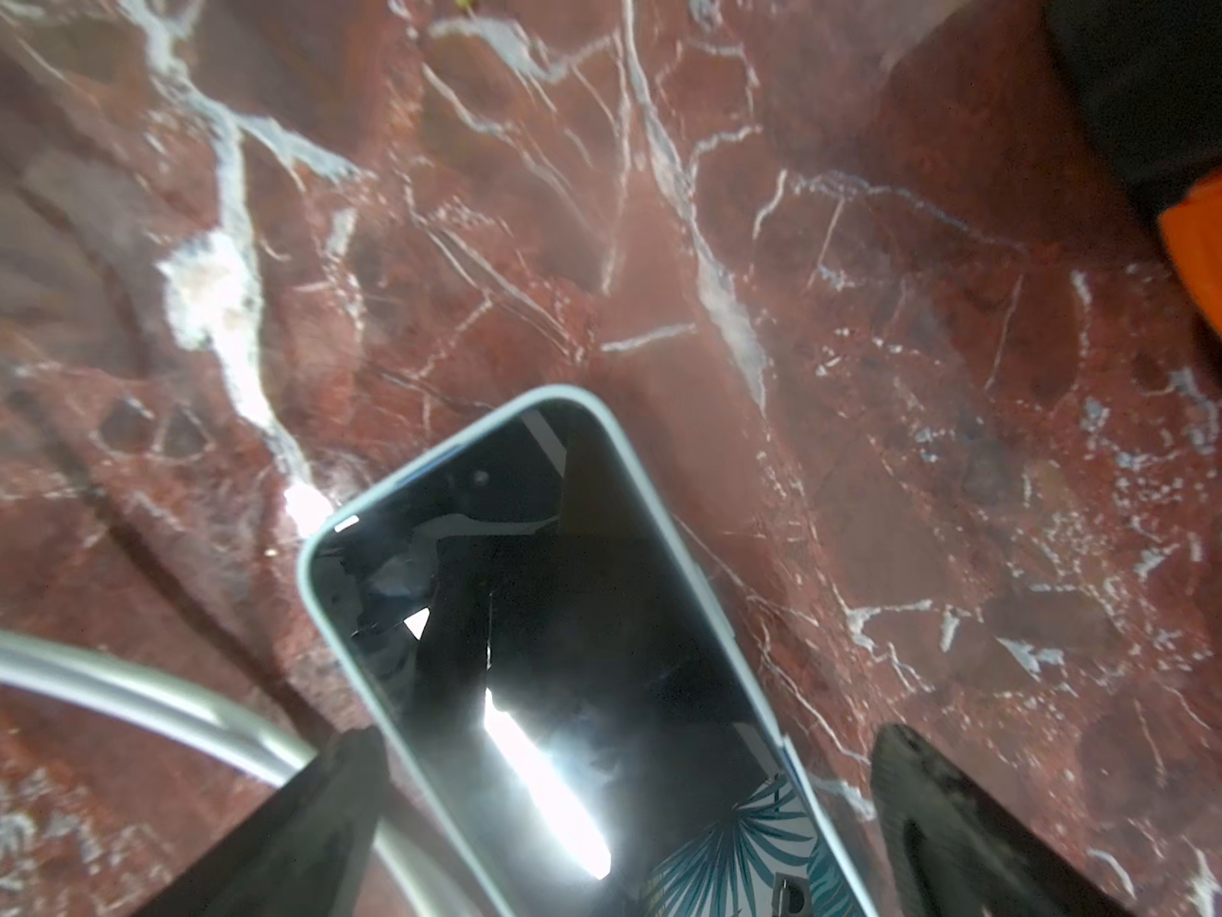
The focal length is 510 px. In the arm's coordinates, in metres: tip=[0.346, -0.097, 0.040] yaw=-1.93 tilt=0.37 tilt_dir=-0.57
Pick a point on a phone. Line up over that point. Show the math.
Phone: at (521, 619)
Spot straight below the gripper: (615, 672)
Offset right in the picture ~ -0.022 m
Offset up in the picture ~ 0.012 m
Picture right, in the arm's axes = (cos(yaw), sin(yaw)) = (cos(-1.93), sin(-1.93)) = (-0.352, -0.936)
Picture up, in the arm's axes = (-sin(yaw), cos(yaw)) = (0.936, -0.352)
Move = offset right * picture right + offset up * picture up = -0.022 * (-0.352, -0.936) + 0.012 * (0.936, -0.352) = (0.019, 0.016) m
Goal = tip + move = (0.346, -0.097) + (0.019, 0.016) = (0.365, -0.081) m
Length of the move = sqrt(0.019**2 + 0.016**2) = 0.025 m
Lined up before moving (within 0.02 m)? 0.025 >= 0.02, so no
